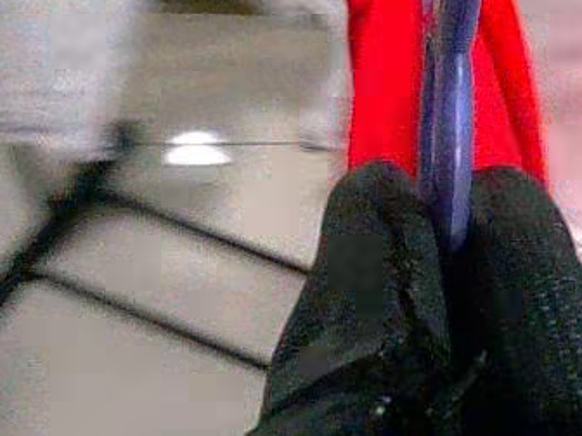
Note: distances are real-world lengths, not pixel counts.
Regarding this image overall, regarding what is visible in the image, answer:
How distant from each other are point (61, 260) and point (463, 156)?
36.17 inches

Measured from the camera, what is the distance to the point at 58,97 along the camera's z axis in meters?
0.503

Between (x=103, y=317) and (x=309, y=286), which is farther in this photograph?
(x=103, y=317)

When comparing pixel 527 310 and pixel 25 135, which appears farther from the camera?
pixel 25 135

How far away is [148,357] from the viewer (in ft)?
2.883

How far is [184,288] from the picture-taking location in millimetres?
924

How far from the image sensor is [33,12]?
45.9cm

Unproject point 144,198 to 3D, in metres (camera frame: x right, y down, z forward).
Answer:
(-0.201, -0.030, 0.994)

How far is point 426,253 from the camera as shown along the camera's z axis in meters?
0.067

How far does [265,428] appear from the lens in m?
0.061

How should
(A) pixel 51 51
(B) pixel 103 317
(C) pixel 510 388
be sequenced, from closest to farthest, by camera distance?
(C) pixel 510 388
(A) pixel 51 51
(B) pixel 103 317

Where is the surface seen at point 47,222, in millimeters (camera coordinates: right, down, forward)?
(-310, 2, 941)

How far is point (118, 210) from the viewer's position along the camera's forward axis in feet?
3.228

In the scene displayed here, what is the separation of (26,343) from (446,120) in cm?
89.1

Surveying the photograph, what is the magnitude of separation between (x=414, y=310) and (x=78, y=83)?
482 mm

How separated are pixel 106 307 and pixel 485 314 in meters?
0.885

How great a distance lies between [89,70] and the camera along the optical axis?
505 millimetres
